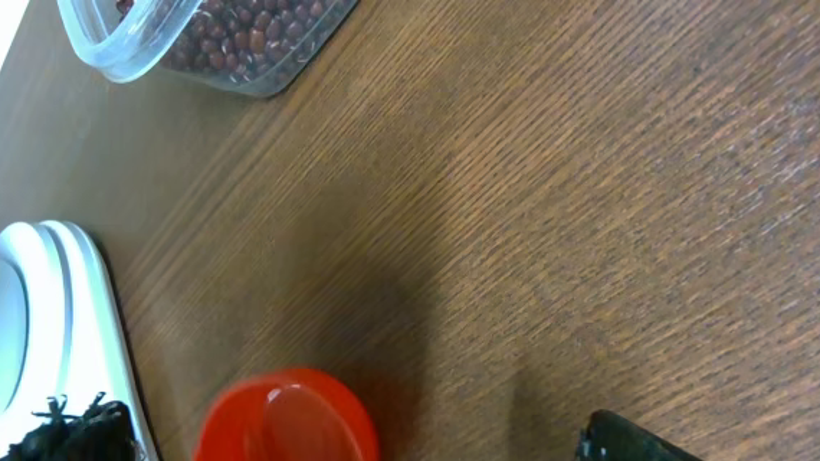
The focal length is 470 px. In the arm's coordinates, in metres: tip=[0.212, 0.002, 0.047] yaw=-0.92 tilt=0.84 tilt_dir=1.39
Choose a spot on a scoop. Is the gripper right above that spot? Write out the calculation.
Scoop: at (288, 451)
Spot straight below the gripper: (479, 398)
Error right in the image ≈ -0.055 m
Error up in the image ≈ -0.020 m
Image right, in the arm's axes = (cos(yaw), sin(yaw)) = (cos(-0.92), sin(-0.92)) = (0.606, -0.796)
Image up, in the arm's axes = (-sin(yaw), cos(yaw)) = (0.796, 0.606)
Move = error right · image right + error up · image up = -0.055 · (0.606, -0.796) + (-0.020) · (0.796, 0.606) = (-0.049, 0.032) m
Goal = tip + move = (0.212, 0.002) + (-0.049, 0.032) = (0.163, 0.034) m
Distance to move = √((-0.049)² + 0.032²) = 0.059 m
Lined up (within 0.02 m)? 0.059 ≥ 0.02, so no
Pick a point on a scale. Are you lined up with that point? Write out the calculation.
Scale: at (76, 368)
Spot straight below the gripper: (479, 398)
Error right in the image ≈ -0.219 m
Error up in the image ≈ -0.002 m
Image right, in the arm's axes = (cos(yaw), sin(yaw)) = (cos(-0.92), sin(-0.92)) = (0.606, -0.796)
Image up, in the arm's axes = (-sin(yaw), cos(yaw)) = (0.796, 0.606)
Move = error right · image right + error up · image up = -0.219 · (0.606, -0.796) + (-0.002) · (0.796, 0.606) = (-0.134, 0.173) m
Goal = tip + move = (0.212, 0.002) + (-0.134, 0.173) = (0.078, 0.175) m
Distance to move = √((-0.134)² + 0.173²) = 0.219 m
Lined up (within 0.02 m)? 0.219 ≥ 0.02, so no
